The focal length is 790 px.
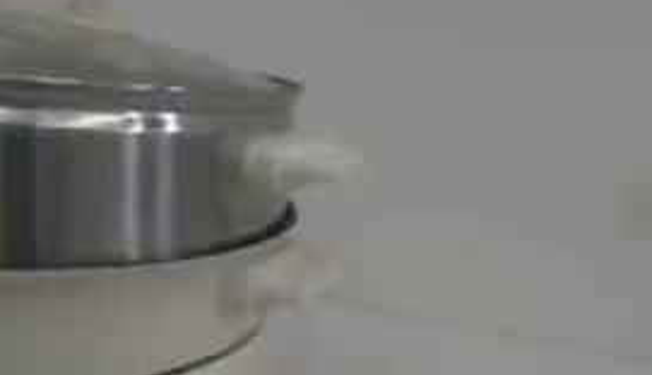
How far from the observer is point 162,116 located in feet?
1.097

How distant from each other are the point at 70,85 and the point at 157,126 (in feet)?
0.117

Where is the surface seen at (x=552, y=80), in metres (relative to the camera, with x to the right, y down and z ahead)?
(0.193, -0.091, 0.662)

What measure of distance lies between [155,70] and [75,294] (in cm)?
10.0

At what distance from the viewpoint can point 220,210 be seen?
1.206 feet

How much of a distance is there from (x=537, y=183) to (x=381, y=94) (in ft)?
0.531

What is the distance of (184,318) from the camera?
0.365m

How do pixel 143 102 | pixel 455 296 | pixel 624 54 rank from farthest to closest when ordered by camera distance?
pixel 455 296 → pixel 624 54 → pixel 143 102

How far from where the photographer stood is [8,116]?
1.019 ft

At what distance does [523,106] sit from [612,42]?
9.0 centimetres

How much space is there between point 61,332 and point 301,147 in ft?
0.442

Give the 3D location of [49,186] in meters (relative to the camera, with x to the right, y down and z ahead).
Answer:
(-0.105, 0.001, 0.318)

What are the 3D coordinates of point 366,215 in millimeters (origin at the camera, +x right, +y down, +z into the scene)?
(40, 27, 733)

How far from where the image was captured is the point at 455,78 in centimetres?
69.3

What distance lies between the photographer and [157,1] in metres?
0.785

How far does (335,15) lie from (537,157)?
0.728ft

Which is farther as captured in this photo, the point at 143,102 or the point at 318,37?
the point at 318,37

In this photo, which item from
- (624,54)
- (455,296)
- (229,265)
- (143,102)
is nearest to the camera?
(143,102)

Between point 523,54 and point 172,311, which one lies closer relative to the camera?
point 172,311

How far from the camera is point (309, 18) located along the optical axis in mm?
741

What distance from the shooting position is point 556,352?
676mm

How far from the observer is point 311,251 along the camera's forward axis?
0.435m

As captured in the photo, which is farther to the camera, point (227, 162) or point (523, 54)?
point (523, 54)
